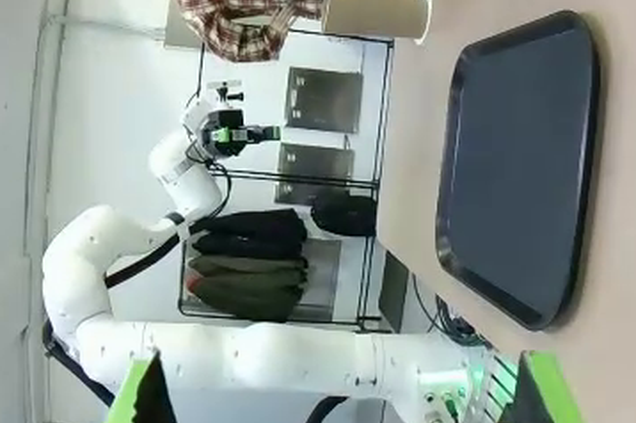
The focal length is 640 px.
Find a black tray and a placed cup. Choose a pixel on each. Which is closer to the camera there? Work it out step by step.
Black tray: at (517, 171), depth ≈ 59.1 cm
Placed cup: at (354, 9), depth ≈ 93.3 cm
Depths: 59.1 < 93.3
Closer: black tray
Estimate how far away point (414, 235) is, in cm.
94.7
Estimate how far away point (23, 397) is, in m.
4.082
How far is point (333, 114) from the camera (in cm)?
445.0
